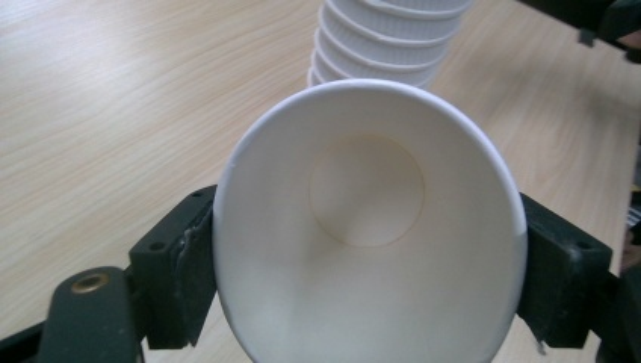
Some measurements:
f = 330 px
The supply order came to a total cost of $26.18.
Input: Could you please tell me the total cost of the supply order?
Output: The total cost of the supply order was $26.18.
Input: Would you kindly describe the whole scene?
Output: A black gripper holds a white cup, with its open rim facing the camera. Behind it is a stack of white ridged cups, above a light wood-grain surface. Part of another black object shows in the upper right corner.
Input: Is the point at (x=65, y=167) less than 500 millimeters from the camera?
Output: Yep.
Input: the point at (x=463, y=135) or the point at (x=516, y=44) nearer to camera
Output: point at (x=463, y=135)
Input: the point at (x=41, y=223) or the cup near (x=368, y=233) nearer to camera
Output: cup near (x=368, y=233)
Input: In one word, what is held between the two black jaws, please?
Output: Cup
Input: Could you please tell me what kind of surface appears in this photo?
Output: The surface is light-coloured with a wood grain, like a tabletop.
